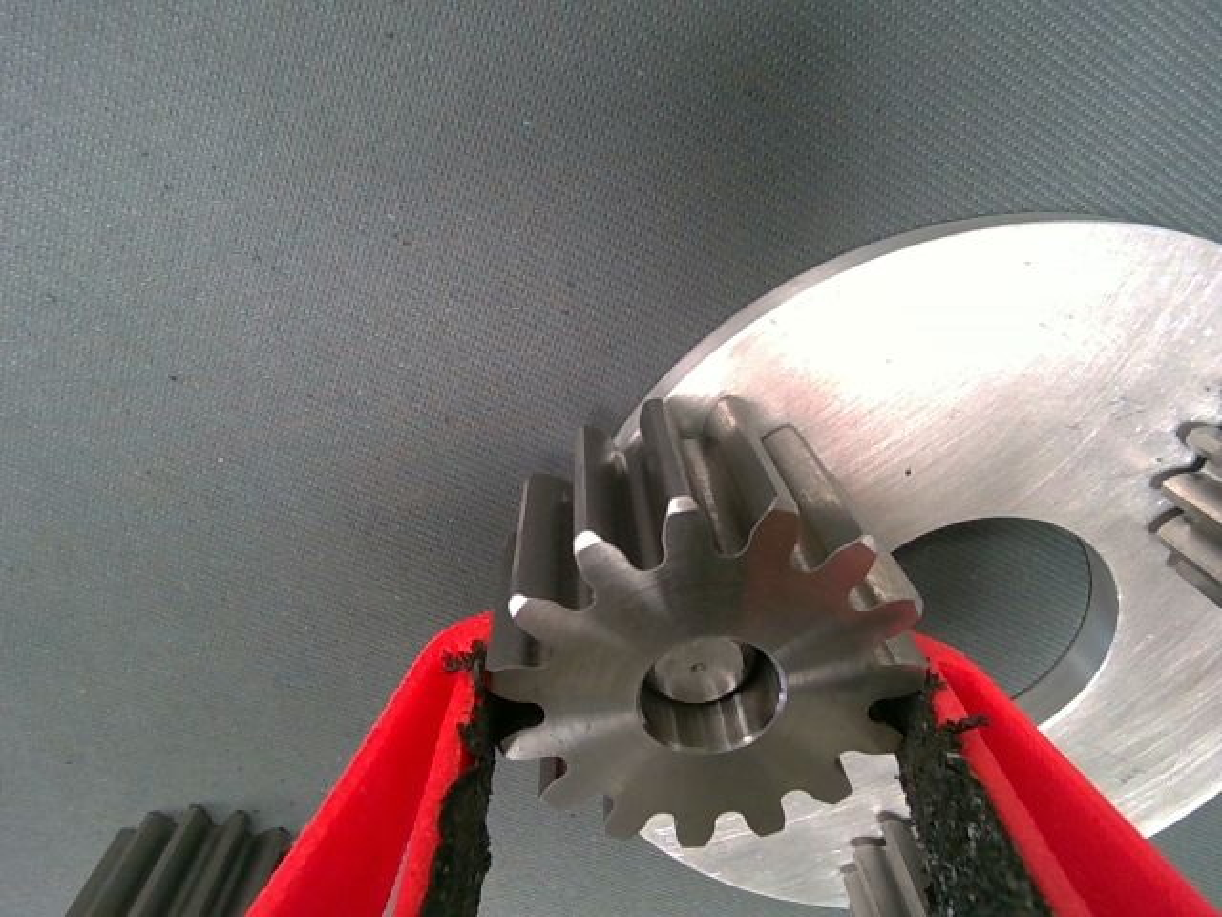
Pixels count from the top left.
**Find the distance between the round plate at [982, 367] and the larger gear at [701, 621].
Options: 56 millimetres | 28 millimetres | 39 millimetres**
56 millimetres

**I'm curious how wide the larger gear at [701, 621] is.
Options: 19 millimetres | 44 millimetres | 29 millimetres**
44 millimetres

